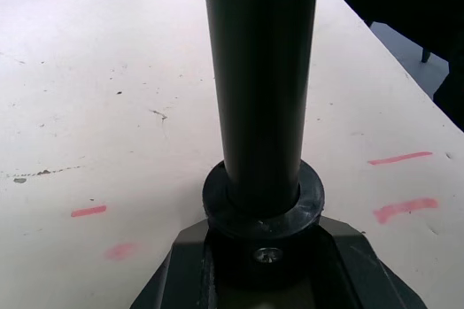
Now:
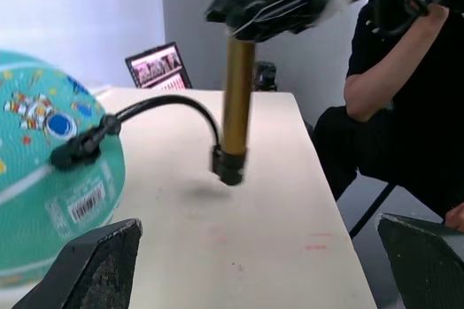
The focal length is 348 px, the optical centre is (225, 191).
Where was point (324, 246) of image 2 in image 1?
[410, 189]
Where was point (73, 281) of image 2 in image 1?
on the gripper
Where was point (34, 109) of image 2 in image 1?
out of view
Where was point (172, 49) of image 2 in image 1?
out of view
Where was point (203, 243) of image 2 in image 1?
[58, 270]
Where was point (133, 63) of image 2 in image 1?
out of view
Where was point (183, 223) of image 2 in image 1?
out of view
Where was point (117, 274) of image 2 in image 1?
on the gripper
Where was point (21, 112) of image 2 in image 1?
out of view
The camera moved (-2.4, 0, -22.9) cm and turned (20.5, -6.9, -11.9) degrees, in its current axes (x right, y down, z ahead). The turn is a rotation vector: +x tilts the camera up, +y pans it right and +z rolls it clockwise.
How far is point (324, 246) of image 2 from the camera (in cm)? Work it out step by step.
In image 1: (410, 189)
Lens distortion: small
Without the rotation = (410, 189) rotated by (-20.5, 6.9, 11.9) degrees = (470, 375)
Parallax in x = 470 − 324 = 146 px
Pixels from centre = 470 − 225 = 245 px
Depth = (focal length × move right − pixels from centre × move ahead) ÷ parallax = (348 × (-2.4) − 245 × (-22.9)) ÷ 146 = (-835.2 − (-5610.5)) ÷ 146 = 4775.3 ÷ 146 = 32.7 cm
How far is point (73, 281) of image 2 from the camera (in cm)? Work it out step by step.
In image 1: it moves with the camera, so can't triangulate
Depth by eye ≈ 6.2 cm
